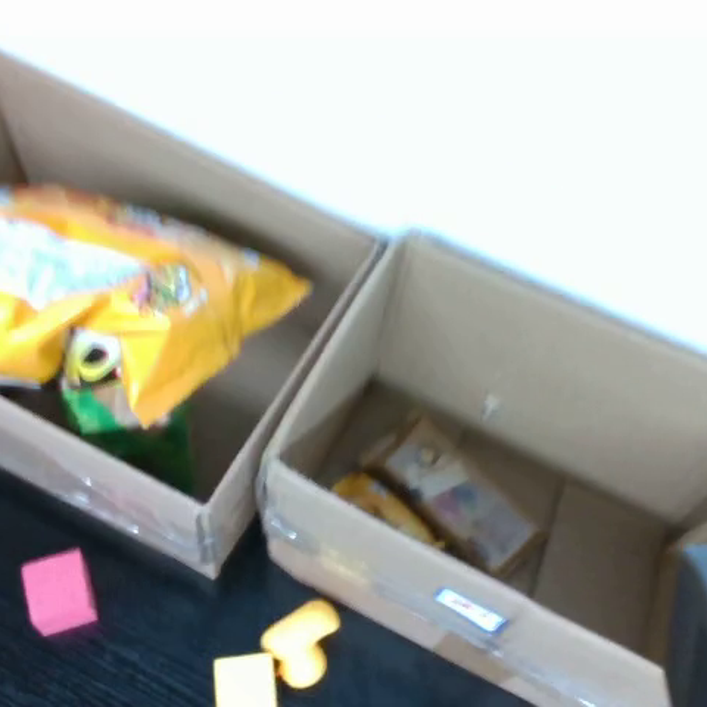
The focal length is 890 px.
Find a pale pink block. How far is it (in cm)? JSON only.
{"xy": [59, 600], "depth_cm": 57.5}
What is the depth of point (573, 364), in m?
0.59
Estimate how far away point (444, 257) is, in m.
0.56
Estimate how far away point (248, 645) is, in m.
0.61
